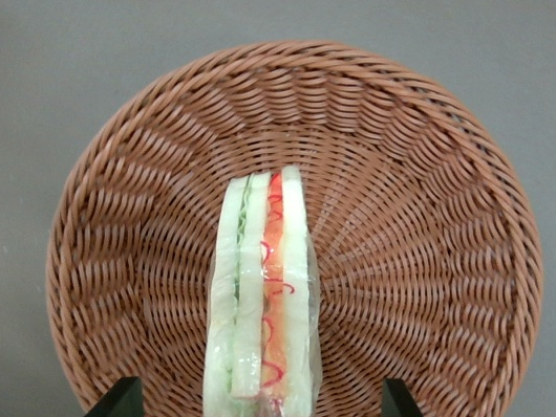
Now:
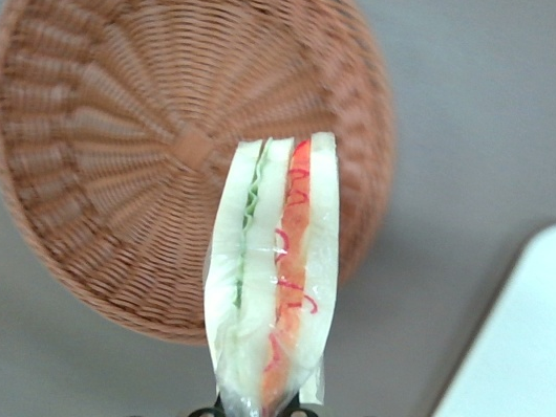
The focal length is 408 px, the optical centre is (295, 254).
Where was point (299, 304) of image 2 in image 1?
moved
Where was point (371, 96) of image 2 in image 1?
[526, 283]
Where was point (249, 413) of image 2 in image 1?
moved
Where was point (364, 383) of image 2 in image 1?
out of view
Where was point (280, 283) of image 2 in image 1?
moved
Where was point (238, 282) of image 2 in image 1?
moved
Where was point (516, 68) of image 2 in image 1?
out of view
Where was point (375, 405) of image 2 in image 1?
out of view
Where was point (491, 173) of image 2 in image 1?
out of view
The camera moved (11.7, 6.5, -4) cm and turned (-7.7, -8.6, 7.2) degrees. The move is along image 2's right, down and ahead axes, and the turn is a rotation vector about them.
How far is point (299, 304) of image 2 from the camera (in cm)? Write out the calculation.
In image 1: it moved, so can't triangulate
Depth by eye ~ 15.0 cm
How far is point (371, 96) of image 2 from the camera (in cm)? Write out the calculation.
In image 1: (526, 283)
Lens distortion: small
Corrected for the turn = (526, 283) rotated by (7.7, 8.6, -7.2) degrees = (615, 192)
Parallax in x = 615 - 371 = 244 px
Pixels from centre = 615 - 295 = 320 px
Depth = (focal length * move right - pixels from centre * move ahead) / parallax = (408 * 11.7 - 320 * (-4)) / 244 = (4773.6 - (-1280)) / 244 = 6053.6 / 244 = 24.8 cm
